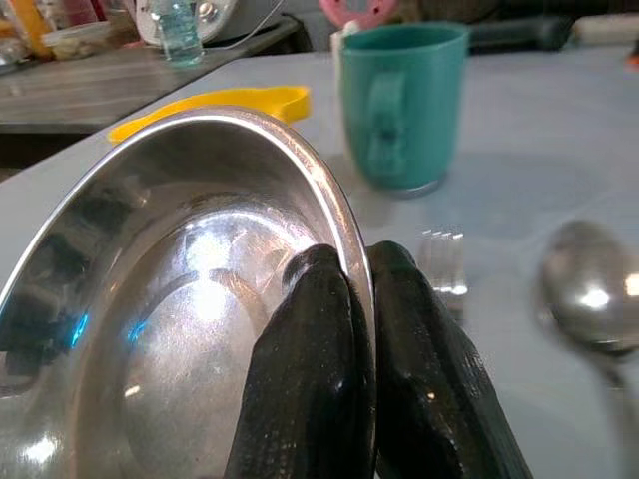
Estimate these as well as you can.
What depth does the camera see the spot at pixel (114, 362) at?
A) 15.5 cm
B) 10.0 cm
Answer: A
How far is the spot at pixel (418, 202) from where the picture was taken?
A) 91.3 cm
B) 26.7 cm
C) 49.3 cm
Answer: B
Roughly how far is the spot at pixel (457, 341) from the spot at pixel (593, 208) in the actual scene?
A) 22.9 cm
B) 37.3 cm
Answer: A
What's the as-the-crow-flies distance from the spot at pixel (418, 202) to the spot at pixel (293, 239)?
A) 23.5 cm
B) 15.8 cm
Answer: B
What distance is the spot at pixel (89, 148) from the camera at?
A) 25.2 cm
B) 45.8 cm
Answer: B
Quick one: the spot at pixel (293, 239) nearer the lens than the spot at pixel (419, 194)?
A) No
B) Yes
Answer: B
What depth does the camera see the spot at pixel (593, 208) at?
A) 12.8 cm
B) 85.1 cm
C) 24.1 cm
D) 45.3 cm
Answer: C
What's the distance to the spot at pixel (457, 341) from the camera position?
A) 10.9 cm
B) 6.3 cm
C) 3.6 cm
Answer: B
